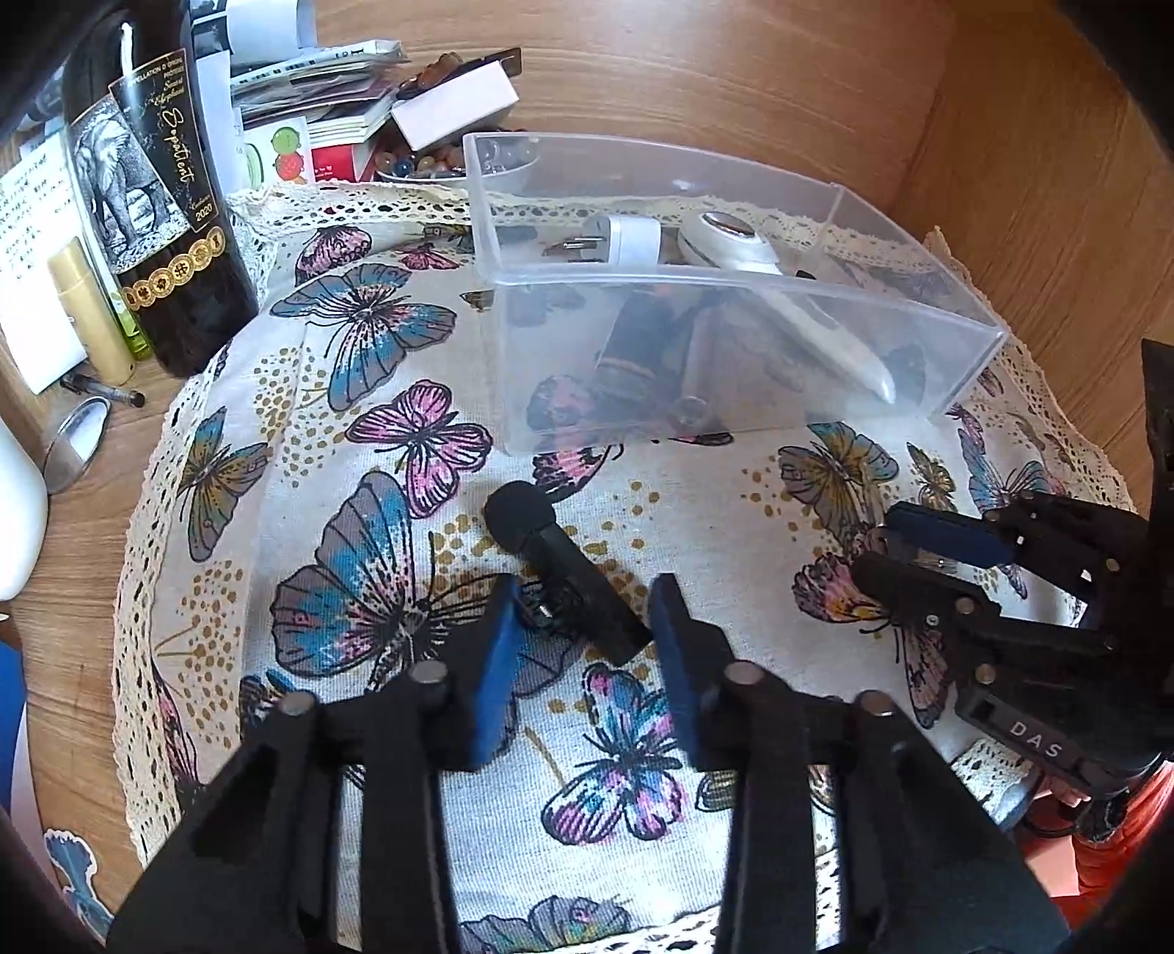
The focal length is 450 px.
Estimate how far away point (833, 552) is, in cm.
15.0
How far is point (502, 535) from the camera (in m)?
0.128
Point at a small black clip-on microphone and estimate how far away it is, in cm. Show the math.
Pixel: (519, 514)
Endpoints: (497, 489), (630, 660)
Span in pixels = sqrt((630 - 497)^2 + (660 - 489)^2) = 217 px
Physical span: about 6.3 cm
Depth = focal length * physical span / span in pixels = 450 * 6.3 / 217 = 13.1 cm
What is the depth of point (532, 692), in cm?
11.1
